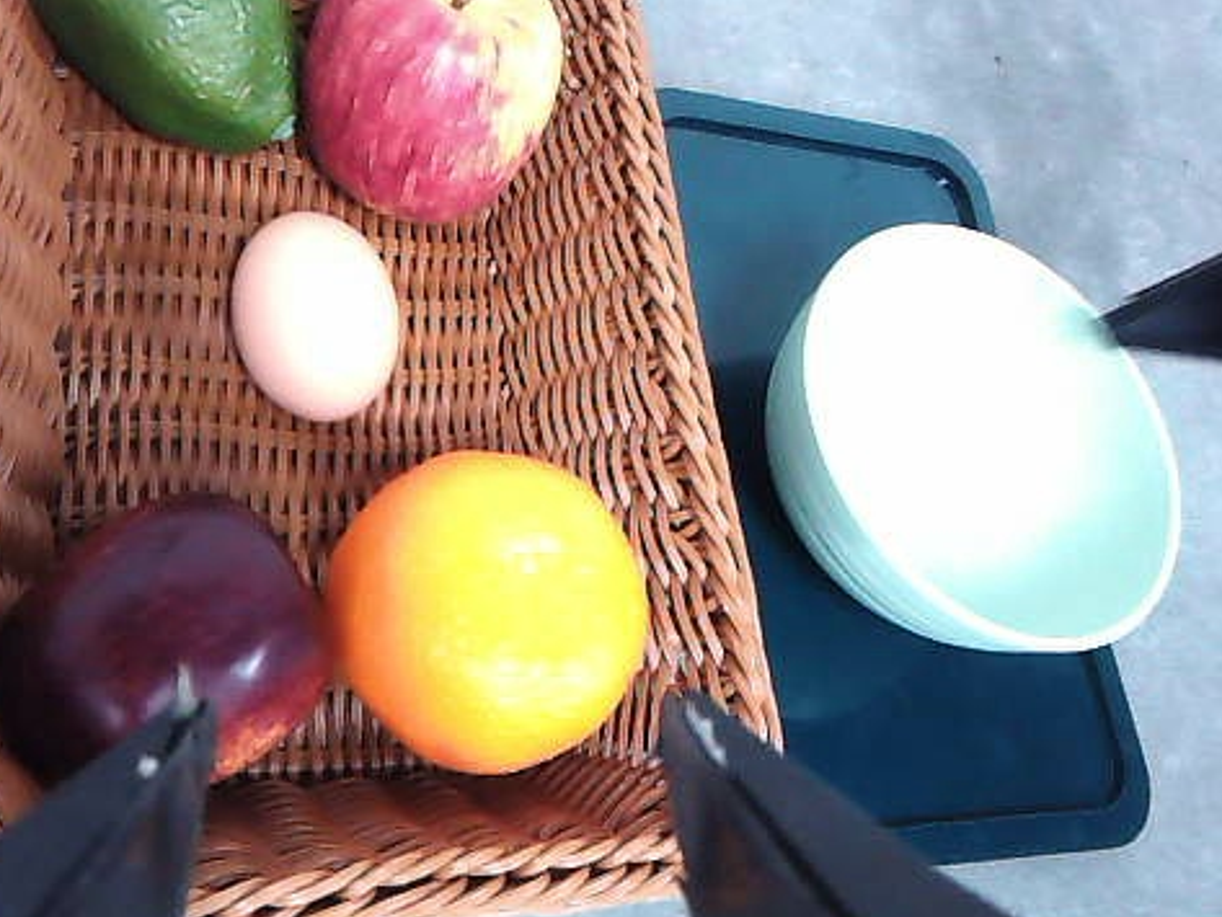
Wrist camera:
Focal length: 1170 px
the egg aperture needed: 4.3 cm
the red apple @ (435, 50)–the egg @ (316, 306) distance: 7.2 cm
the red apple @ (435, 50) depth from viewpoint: 30.0 cm
